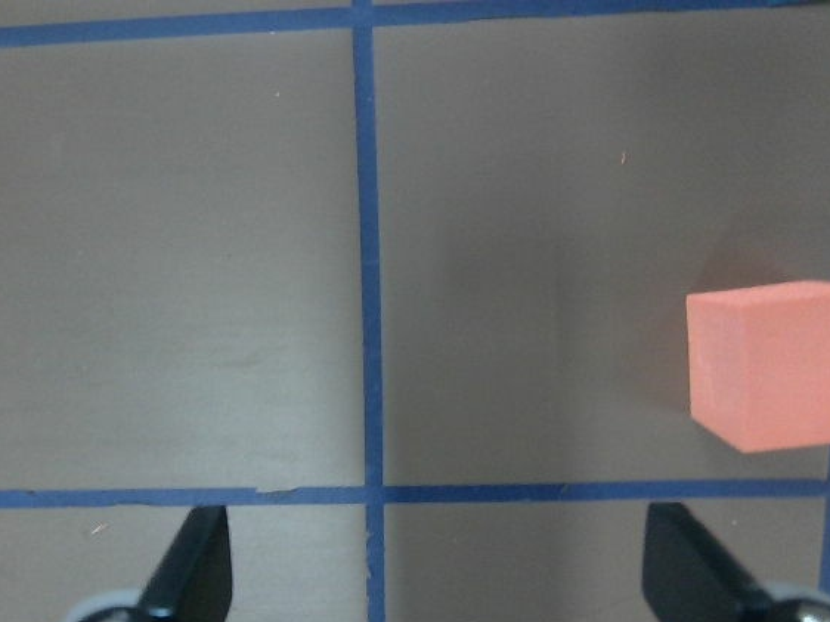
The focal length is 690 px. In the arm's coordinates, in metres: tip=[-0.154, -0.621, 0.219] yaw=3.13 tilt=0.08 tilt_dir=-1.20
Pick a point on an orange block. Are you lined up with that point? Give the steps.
Orange block: at (765, 343)
Going straight down, the gripper lands at: (429, 377)
Gap right in the image ≈ 0.141 m
Gap up in the image ≈ 0.023 m
Image right, in the arm's axes = (cos(yaw), sin(yaw)) = (cos(3.13), sin(3.13)) = (-1.000, 0.012)
Image up, in the arm's axes = (-sin(yaw), cos(yaw)) = (-0.012, -1.000)
Move = gap right × image right + gap up × image up = 0.141 × (-1.000, 0.012) + 0.023 × (-0.012, -1.000) = (-0.141, -0.021) m
New position = tip + move = (-0.154, -0.621) + (-0.141, -0.021) = (-0.295, -0.642) m
Length of the move = √((-0.141)² + (-0.021)²) = 0.143 m
Lined up (within 0.02 m)? 0.143 ≥ 0.02, so no
